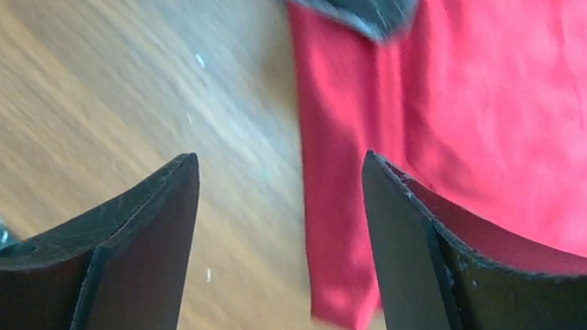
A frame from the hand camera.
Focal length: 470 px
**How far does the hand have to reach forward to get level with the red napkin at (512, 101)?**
The red napkin at (512, 101) is 5.7 cm ahead.

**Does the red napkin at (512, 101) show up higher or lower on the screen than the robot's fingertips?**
In the image, the red napkin at (512, 101) appears higher than the robot's fingertips.

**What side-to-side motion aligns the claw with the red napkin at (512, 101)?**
For the red napkin at (512, 101): 10.6 cm right.

